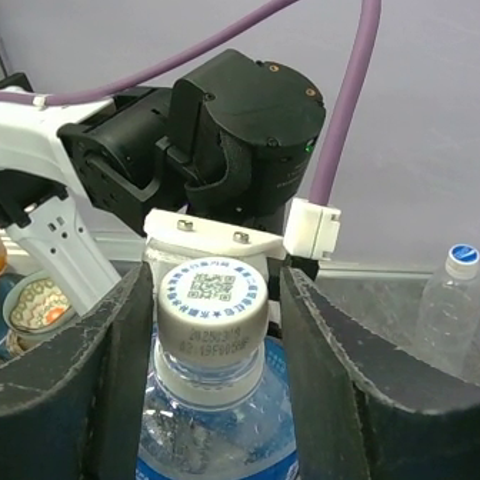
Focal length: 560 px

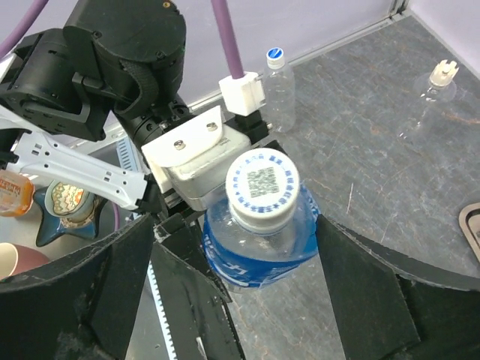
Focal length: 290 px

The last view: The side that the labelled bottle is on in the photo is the left.
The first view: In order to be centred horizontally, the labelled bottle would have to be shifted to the left.
